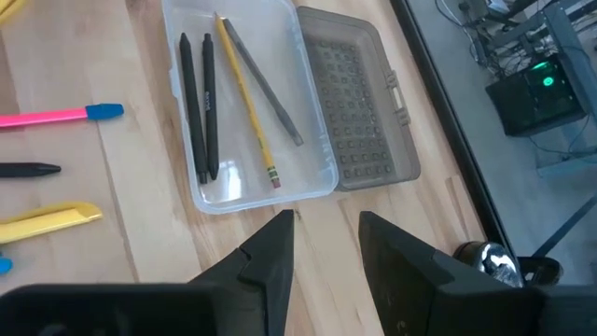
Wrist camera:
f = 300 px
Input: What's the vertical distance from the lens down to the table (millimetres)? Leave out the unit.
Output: 260
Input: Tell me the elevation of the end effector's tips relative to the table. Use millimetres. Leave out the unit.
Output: 170
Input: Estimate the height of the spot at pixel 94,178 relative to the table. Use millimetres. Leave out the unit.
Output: 0
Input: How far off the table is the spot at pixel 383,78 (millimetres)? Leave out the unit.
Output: 22
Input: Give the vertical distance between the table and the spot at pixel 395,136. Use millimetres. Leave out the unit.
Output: 16
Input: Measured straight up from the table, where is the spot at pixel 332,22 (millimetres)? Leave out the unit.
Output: 23
